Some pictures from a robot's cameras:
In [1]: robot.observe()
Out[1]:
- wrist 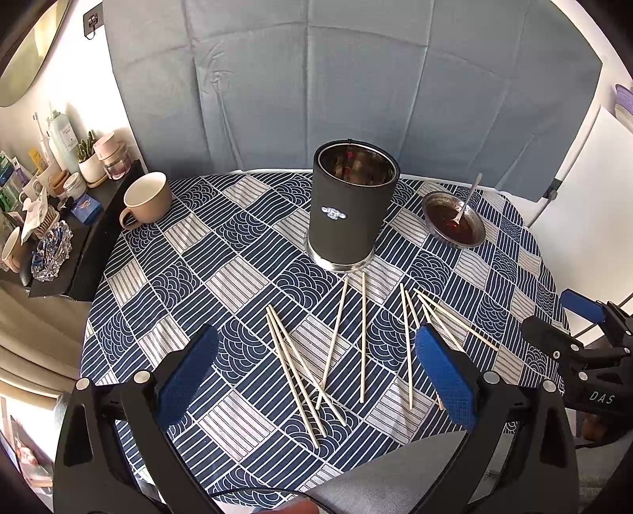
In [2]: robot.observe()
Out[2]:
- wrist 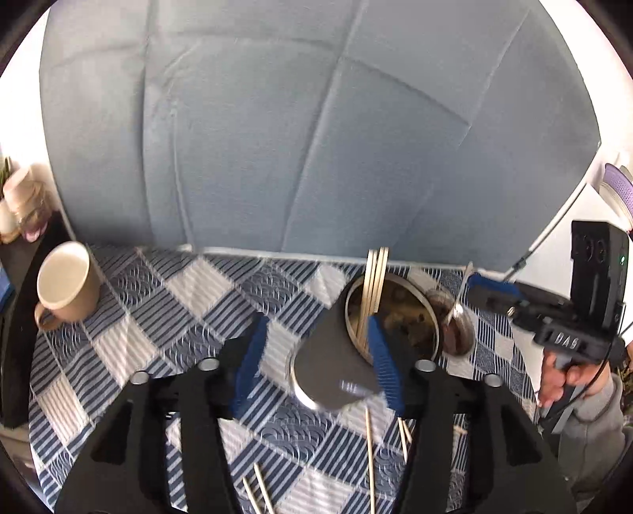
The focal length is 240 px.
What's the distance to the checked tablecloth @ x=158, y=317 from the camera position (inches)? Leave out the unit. 10.6
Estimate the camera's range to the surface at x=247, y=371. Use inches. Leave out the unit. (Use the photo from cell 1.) 11.0
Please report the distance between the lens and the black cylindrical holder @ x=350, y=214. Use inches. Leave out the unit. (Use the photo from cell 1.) 11.0
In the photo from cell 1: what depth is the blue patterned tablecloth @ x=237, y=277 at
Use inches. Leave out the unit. 14.0
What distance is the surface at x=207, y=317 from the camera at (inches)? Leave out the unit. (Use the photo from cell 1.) 12.4
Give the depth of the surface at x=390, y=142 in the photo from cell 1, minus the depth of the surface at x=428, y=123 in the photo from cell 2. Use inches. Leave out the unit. 7.8
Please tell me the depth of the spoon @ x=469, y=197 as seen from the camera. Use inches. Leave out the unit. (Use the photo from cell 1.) 17.2
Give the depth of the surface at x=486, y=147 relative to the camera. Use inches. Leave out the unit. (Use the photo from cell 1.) 16.9
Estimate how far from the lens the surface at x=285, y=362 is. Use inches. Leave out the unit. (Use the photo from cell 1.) 11.4
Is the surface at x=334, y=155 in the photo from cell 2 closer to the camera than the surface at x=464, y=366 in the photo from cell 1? No
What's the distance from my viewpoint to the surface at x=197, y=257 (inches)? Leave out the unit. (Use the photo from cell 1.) 14.5
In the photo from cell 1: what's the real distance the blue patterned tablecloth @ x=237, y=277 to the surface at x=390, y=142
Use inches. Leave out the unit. 15.3
